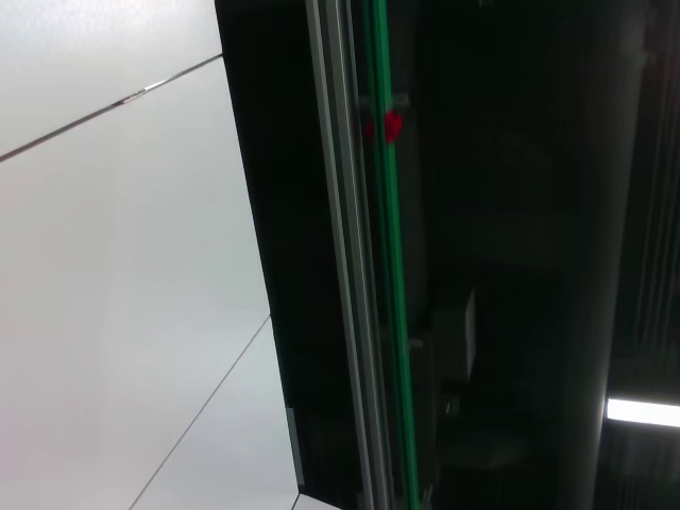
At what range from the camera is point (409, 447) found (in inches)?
102.83

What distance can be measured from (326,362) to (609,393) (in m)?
1.200

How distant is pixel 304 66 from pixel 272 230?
64.2cm

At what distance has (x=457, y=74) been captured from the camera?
2.208 meters

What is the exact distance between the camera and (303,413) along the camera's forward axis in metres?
2.849

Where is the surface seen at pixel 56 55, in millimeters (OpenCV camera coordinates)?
(-237, -174, 561)

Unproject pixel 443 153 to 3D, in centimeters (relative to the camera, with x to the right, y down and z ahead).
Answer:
(40.0, -38.1, 234.2)

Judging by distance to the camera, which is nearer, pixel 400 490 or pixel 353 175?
pixel 353 175

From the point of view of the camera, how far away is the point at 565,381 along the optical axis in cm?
263.8

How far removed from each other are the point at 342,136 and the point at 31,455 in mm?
1697

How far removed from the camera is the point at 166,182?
28.33 inches

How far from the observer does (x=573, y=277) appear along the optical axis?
242.4 centimetres

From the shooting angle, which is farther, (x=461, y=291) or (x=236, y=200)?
(x=461, y=291)

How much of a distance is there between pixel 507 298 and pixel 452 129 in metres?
0.712

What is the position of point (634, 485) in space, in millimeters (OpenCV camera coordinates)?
(1337, 1004, 2895)

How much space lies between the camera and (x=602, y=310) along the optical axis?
8.079 ft

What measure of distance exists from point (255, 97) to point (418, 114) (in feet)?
1.897

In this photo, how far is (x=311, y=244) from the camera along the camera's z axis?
7.950 feet

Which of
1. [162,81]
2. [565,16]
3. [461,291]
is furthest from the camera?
[461,291]

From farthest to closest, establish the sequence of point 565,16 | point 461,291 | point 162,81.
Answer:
point 461,291, point 565,16, point 162,81

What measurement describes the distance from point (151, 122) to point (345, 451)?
236.9 centimetres

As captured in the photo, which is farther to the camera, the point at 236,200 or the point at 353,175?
the point at 353,175

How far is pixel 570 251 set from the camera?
2381 millimetres
